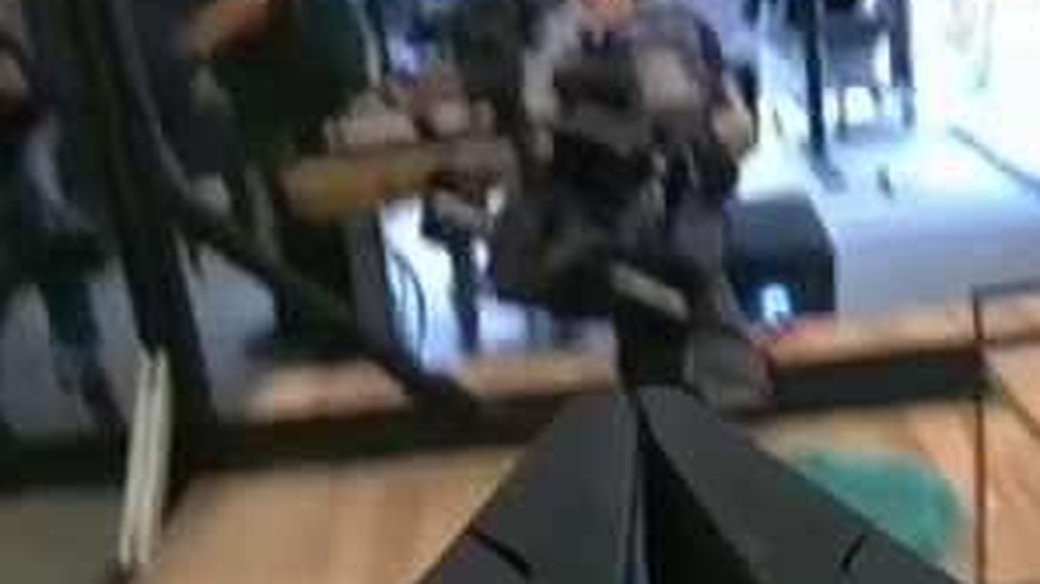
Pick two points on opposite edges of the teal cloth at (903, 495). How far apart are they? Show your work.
Physical span ≈ 8.4 cm
Endpoints: (836, 449), (957, 533)
Apparent span = √((957 − 836)² + (533 − 449)²) = 147 px
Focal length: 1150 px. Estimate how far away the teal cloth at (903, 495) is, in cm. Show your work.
Depth = focal length × physical span / apparent span = 1150 × 8.4 / 147 = 65.7 cm
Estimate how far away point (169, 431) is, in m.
0.849
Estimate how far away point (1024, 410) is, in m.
0.524
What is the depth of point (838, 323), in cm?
99.8
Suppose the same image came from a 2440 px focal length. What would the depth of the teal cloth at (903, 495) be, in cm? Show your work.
Depth = focal length × physical span / apparent span = 2440 × 8.4 / 147 = 139.4 cm
